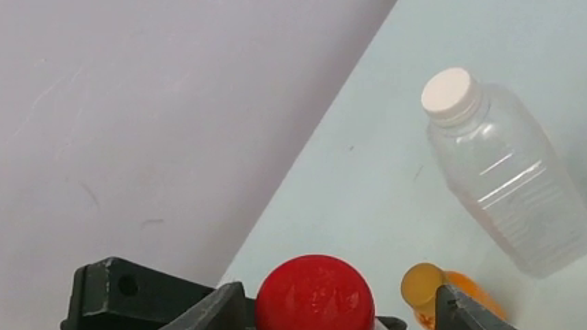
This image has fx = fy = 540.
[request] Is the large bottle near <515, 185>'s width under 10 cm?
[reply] yes
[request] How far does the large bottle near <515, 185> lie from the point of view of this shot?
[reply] about 40.2 cm
